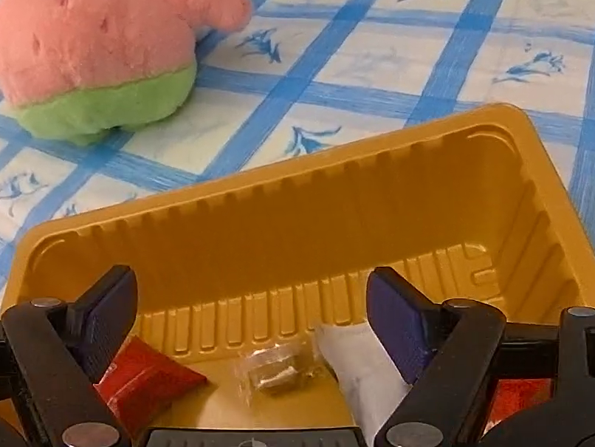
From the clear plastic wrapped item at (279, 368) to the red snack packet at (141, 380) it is 66 mm.
